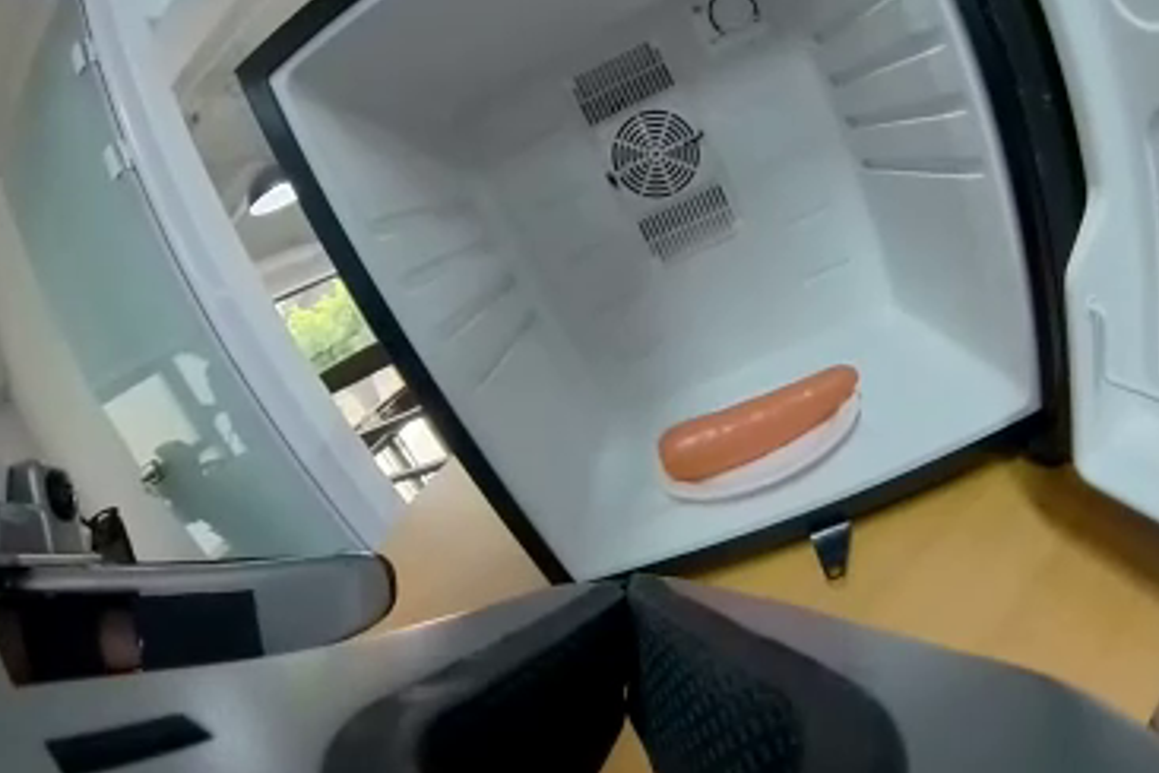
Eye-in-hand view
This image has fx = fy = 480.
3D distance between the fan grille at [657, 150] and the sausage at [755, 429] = 26.7 cm.
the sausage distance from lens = 36.8 cm.
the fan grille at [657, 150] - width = 8.1 cm.
